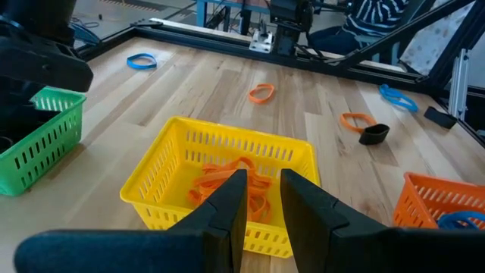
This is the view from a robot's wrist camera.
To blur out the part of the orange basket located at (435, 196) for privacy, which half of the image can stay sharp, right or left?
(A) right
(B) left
B
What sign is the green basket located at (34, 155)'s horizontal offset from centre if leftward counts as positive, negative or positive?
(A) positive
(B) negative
A
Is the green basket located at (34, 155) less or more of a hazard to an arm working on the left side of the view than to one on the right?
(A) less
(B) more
B
